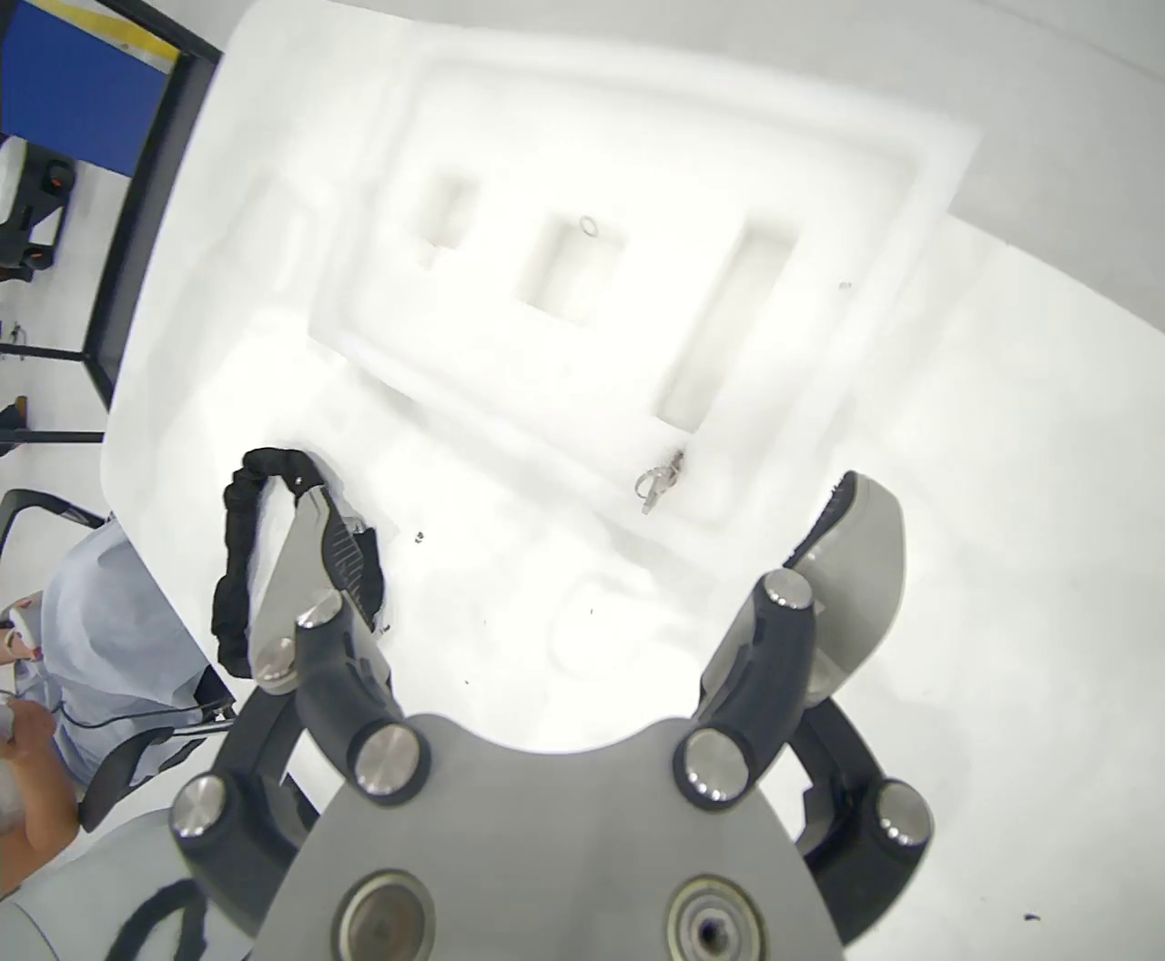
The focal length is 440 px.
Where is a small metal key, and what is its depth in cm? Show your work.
Position in the image: (657, 479)
Endpoints: (640, 498), (683, 451)
Apparent span = sqrt((683 - 640)^2 + (498 - 451)^2) = 64 px
Physical span: about 3.0 cm
Depth = focal length * physical span / apparent span = 440 * 3.0 / 64 = 20.6 cm
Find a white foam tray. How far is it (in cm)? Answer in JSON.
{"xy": [818, 183], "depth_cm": 17.5}
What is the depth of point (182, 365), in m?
0.425
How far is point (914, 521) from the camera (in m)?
0.193
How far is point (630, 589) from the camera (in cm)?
24.8
